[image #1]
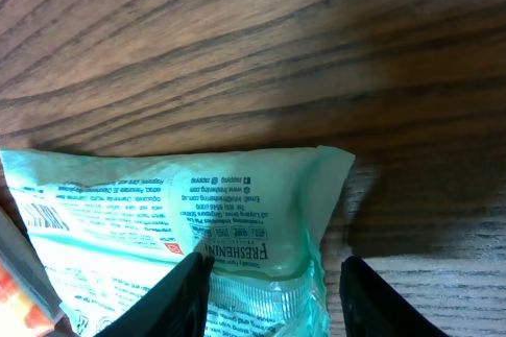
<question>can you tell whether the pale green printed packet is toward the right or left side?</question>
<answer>left</answer>
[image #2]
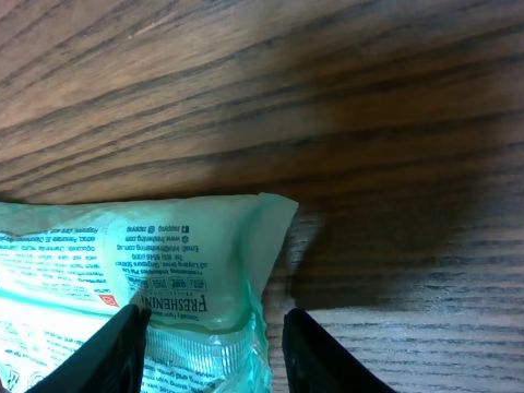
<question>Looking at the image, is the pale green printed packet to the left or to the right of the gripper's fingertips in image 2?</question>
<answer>left</answer>
